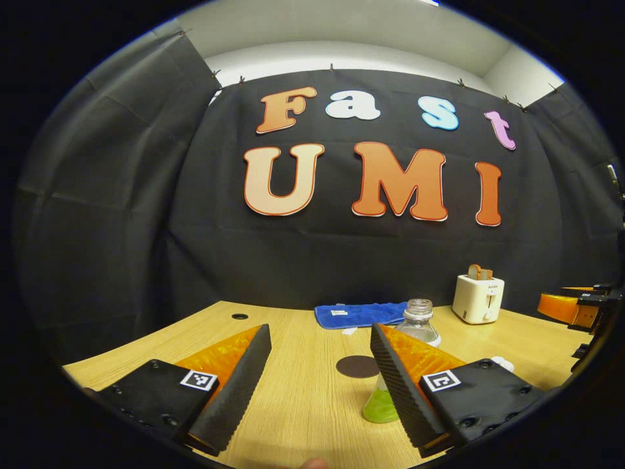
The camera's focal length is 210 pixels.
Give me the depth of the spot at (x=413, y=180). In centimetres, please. 66.3 cm
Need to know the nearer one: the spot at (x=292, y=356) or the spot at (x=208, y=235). the spot at (x=292, y=356)
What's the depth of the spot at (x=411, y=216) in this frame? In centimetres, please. 66.4 cm
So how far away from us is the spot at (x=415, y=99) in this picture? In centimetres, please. 67.1 cm
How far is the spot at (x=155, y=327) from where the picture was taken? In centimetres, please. 58.2 cm
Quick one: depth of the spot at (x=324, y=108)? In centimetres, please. 73.3 cm
